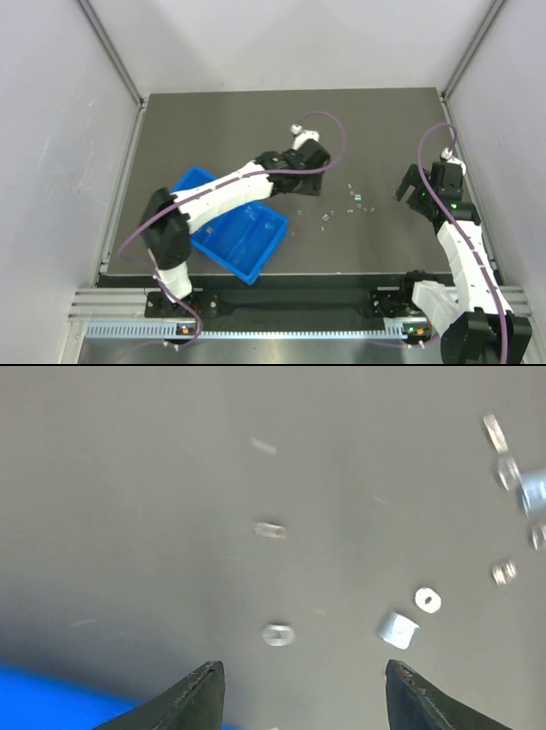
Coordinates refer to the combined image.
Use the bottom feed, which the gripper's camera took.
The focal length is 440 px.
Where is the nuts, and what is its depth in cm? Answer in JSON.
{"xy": [429, 599], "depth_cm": 29.0}
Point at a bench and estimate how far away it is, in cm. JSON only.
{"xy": [161, 458], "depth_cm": 25.7}
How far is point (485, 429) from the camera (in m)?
0.270
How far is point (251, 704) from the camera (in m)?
0.294
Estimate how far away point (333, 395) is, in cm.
25.9
